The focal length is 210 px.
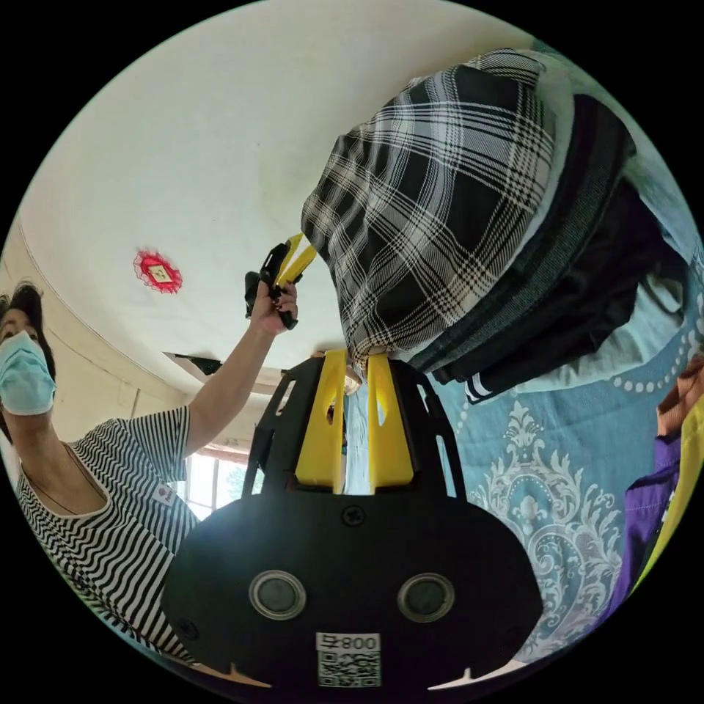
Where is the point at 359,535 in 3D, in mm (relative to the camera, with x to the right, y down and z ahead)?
(1, 44, 40)

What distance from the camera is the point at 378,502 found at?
4.8 cm

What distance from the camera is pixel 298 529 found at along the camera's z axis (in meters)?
0.040

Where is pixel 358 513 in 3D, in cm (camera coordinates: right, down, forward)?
(0.1, 4.2, 4.6)

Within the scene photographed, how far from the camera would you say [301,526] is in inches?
1.63

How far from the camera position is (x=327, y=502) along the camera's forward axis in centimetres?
4.7

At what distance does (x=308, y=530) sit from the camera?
0.041 m

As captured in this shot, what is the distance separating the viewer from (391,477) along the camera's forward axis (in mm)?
60

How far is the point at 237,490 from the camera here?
3267 mm

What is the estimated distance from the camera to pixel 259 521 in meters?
0.041

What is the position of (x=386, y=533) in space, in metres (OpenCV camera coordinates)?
(0.008, 0.044, 0.040)

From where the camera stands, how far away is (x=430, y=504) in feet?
0.151
